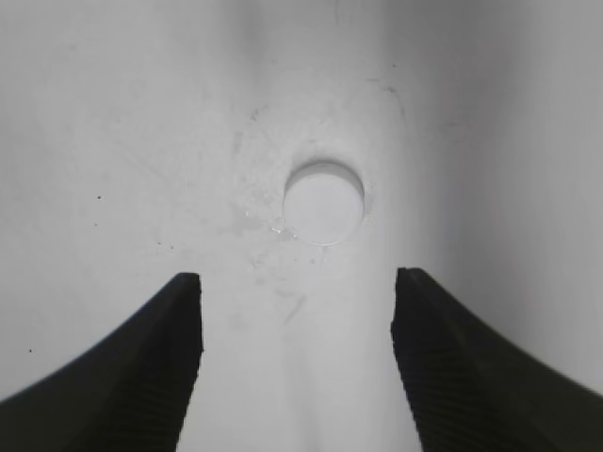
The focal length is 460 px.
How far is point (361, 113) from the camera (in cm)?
20.4
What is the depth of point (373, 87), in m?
0.198
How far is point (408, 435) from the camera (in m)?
0.286
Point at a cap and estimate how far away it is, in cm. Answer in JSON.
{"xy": [323, 203], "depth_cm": 22.0}
